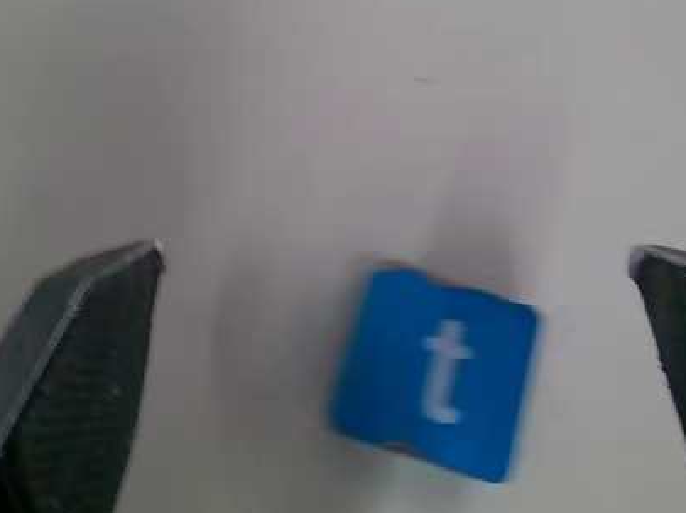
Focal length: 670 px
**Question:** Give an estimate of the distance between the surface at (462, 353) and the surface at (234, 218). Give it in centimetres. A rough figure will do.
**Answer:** It comes to 5 cm.

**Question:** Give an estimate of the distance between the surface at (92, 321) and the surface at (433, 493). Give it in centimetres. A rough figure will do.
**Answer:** It comes to 7 cm.

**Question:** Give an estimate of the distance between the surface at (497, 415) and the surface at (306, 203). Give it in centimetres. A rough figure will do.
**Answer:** It comes to 5 cm.

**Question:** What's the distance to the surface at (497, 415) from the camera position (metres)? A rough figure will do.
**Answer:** About 0.12 m.

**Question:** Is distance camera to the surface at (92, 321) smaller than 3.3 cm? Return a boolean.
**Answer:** false

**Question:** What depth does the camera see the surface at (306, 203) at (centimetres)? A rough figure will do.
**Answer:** 13 cm, roughly.

